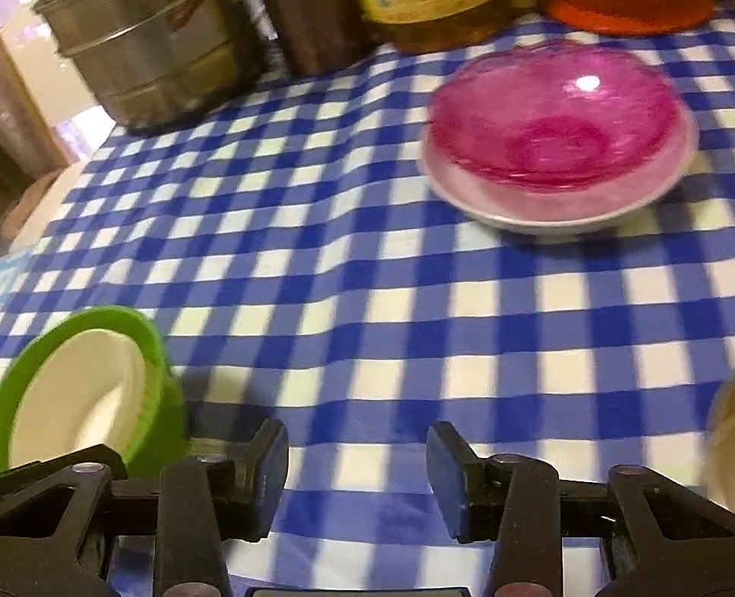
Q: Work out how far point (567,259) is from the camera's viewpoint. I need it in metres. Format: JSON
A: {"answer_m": 0.346}
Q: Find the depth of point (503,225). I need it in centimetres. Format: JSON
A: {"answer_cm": 34.3}
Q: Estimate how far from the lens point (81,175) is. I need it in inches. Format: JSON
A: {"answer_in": 26.3}
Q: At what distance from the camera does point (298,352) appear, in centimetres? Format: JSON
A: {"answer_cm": 38.0}
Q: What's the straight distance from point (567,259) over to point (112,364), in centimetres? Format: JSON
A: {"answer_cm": 30.5}
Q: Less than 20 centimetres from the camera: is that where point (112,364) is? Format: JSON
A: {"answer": false}
